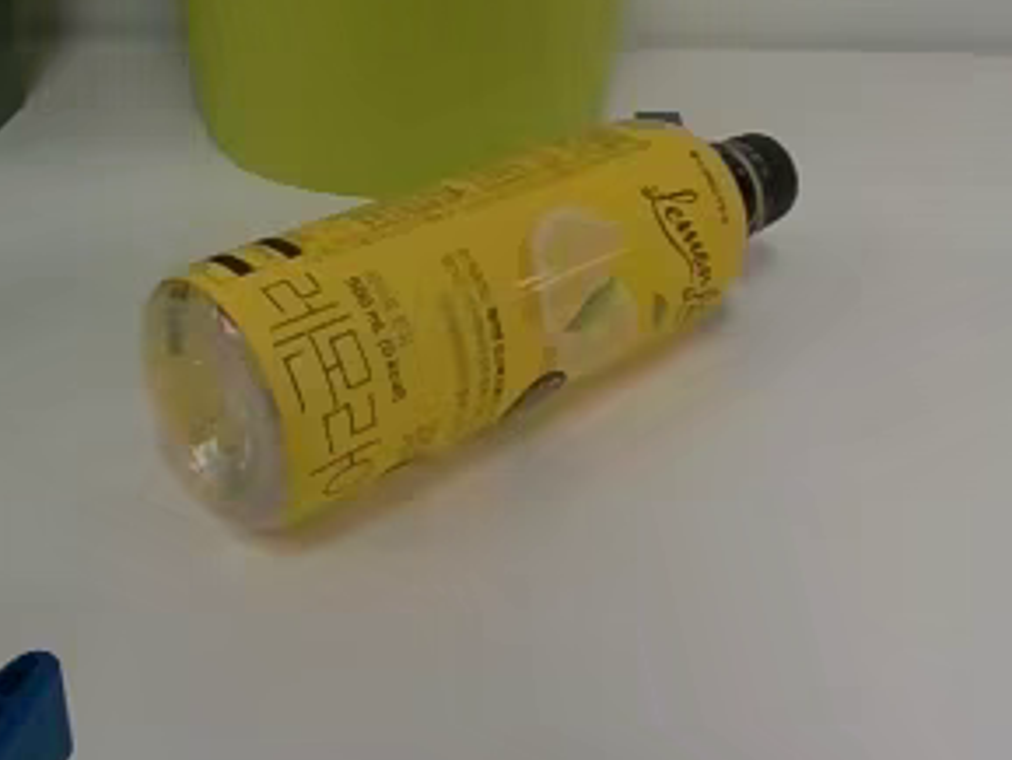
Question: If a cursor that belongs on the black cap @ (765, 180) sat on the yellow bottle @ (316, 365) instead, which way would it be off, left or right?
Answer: left

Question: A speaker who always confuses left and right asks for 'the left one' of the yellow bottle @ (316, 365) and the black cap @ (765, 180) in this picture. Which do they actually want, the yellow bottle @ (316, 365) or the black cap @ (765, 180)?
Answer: the black cap

